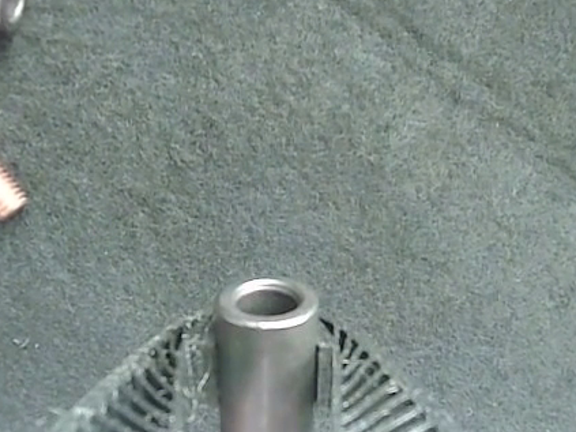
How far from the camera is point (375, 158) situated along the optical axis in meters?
0.178

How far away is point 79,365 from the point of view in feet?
0.526

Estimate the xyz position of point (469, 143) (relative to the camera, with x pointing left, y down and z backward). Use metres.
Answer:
(-0.054, -0.022, -0.184)

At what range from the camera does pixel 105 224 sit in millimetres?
163

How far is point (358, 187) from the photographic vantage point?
17.7cm

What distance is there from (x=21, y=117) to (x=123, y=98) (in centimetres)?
2.6

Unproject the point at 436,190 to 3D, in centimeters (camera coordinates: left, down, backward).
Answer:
(-4.4, -0.8, -18.1)

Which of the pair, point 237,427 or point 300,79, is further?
point 300,79

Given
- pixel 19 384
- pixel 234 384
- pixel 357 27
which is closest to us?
pixel 234 384

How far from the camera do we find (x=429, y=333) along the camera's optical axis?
0.178 meters

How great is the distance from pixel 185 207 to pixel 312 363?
0.065 metres

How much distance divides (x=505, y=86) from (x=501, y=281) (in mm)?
59

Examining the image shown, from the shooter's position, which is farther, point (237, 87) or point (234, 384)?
point (237, 87)

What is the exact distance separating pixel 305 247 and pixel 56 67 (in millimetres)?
81

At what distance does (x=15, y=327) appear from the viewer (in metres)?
0.158

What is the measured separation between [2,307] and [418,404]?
11.1 cm

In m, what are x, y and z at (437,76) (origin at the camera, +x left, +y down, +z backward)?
(-0.044, -0.041, -0.183)

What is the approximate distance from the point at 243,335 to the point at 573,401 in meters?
0.125

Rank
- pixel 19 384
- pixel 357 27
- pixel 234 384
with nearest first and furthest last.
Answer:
1. pixel 234 384
2. pixel 19 384
3. pixel 357 27

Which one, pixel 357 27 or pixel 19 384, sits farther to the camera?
pixel 357 27

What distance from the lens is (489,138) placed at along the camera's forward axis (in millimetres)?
185

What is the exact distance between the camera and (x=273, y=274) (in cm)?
17.1

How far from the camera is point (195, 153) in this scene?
169 millimetres
